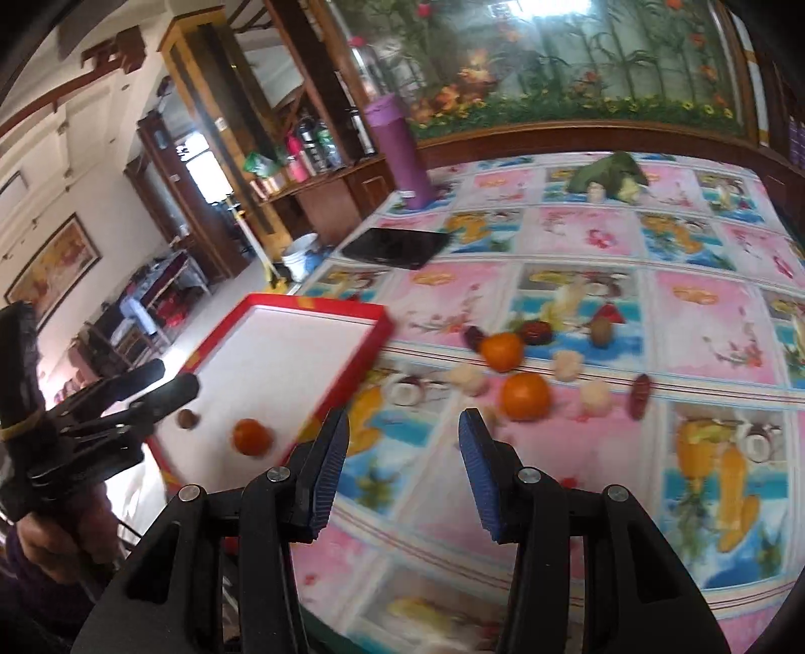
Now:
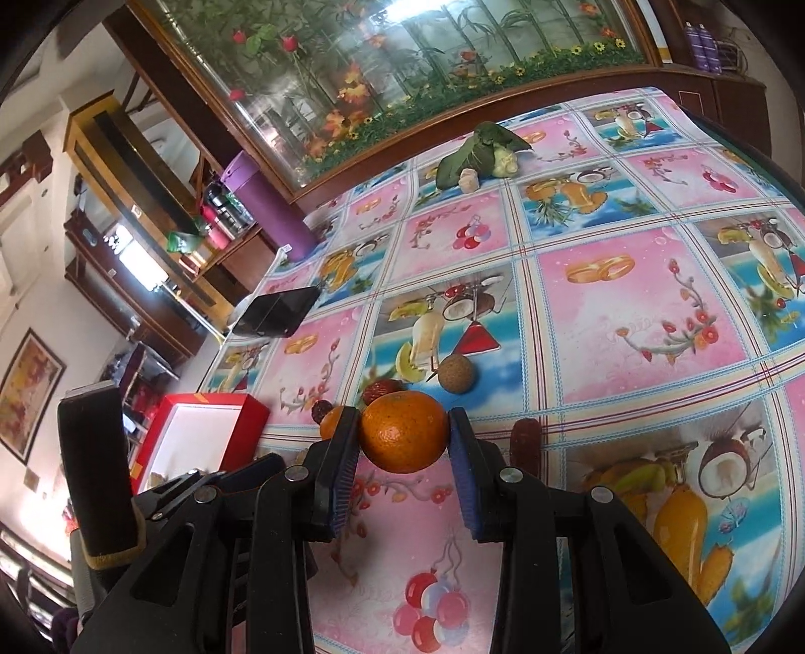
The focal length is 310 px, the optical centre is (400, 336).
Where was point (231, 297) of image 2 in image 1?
[292, 230]
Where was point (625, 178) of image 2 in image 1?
[717, 238]
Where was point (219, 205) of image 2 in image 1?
[308, 140]
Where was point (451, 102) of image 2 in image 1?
[563, 114]
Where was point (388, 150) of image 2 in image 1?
[495, 138]
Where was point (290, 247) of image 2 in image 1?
[412, 194]
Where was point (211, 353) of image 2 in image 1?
[253, 279]
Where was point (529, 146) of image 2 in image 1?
[646, 183]
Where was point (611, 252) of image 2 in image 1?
[703, 286]
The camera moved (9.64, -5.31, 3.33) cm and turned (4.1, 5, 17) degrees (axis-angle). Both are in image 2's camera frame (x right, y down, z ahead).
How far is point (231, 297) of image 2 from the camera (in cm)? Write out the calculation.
Same point in image 1: (292, 230)
Lens distortion: too large to triangulate
Estimated depth ~ 198.6 cm
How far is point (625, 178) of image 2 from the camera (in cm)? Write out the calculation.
Same point in image 1: (717, 238)
Lens distortion: too large to triangulate
Estimated depth ~ 21.9 cm
